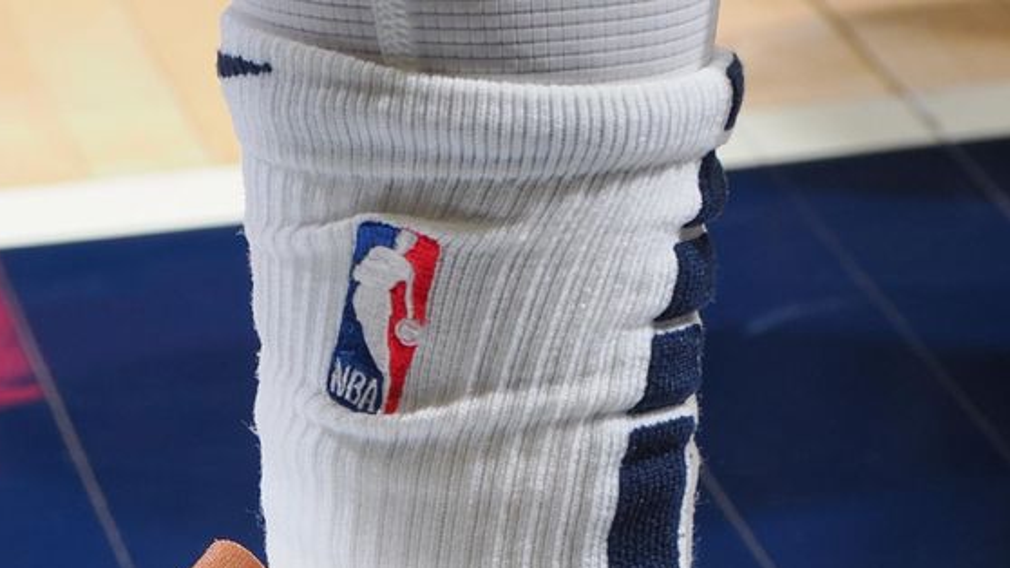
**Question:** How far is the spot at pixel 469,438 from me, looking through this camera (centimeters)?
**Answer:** 80.5 cm or so.

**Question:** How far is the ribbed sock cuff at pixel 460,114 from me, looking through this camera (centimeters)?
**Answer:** 77.5 cm or so.

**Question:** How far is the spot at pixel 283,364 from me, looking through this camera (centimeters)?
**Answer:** 83.9 cm or so.

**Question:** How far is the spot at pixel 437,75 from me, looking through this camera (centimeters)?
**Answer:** 78.2 cm or so.

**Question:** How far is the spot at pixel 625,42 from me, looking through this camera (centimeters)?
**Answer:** 78.7 cm or so.

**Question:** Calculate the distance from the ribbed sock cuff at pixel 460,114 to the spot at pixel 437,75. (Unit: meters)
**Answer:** Best guess: 0.013 m.

